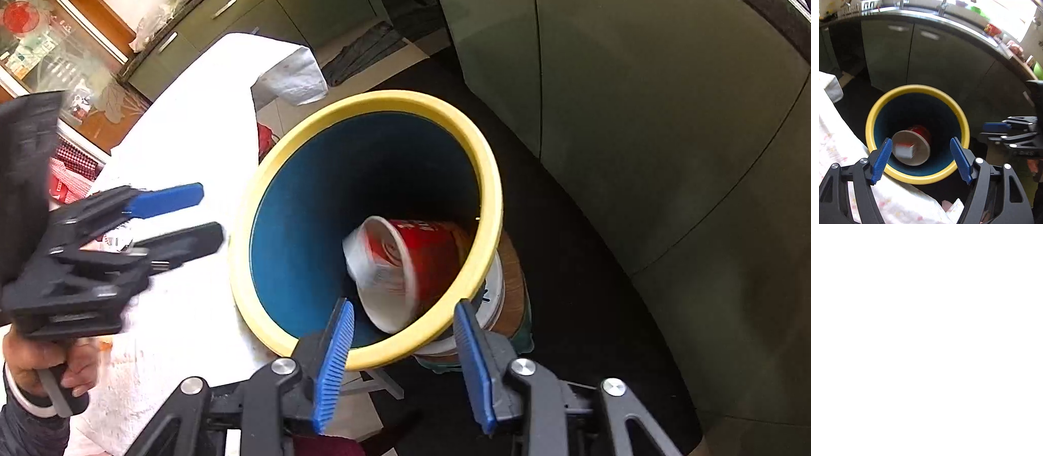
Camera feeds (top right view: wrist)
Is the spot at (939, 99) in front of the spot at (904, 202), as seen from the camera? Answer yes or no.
no
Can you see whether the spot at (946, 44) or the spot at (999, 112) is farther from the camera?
the spot at (999, 112)
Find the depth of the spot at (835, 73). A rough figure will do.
Roughly 36 inches from the viewpoint.
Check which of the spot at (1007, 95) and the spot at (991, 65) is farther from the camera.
It's the spot at (1007, 95).
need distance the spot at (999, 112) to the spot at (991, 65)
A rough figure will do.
Looks like 13 inches.
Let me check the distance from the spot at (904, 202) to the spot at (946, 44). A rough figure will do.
I get 22 inches.
